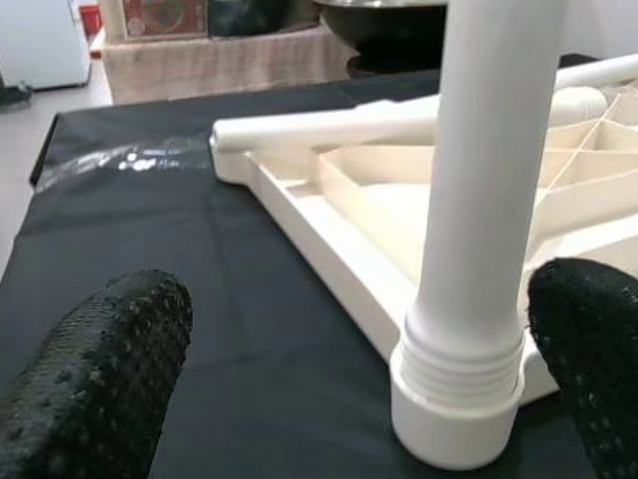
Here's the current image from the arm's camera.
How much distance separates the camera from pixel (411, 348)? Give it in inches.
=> Approximately 8.2 in
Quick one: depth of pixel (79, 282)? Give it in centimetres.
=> Approximately 34.4 cm
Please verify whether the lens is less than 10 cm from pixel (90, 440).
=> Yes
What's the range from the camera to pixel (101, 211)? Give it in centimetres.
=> Approximately 42.5 cm
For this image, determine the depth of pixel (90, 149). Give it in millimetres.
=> Approximately 539 mm
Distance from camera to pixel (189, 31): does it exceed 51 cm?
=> Yes
